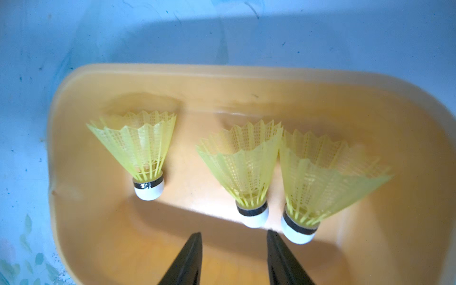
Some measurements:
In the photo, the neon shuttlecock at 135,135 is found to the left of the gripper.
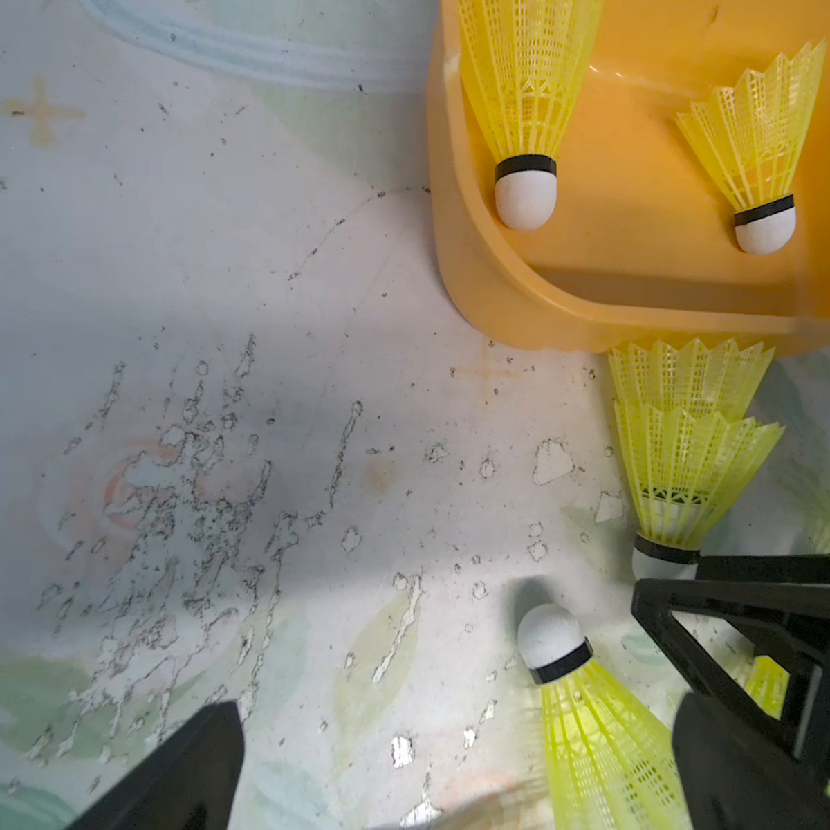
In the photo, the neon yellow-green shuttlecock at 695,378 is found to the right of the gripper.
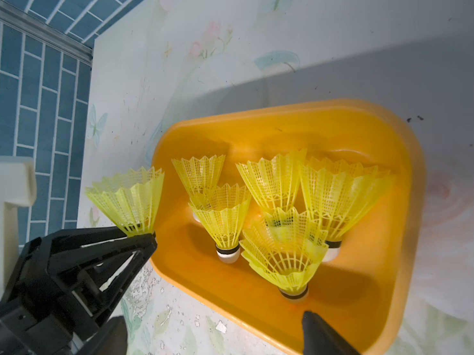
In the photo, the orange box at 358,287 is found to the right of the gripper.
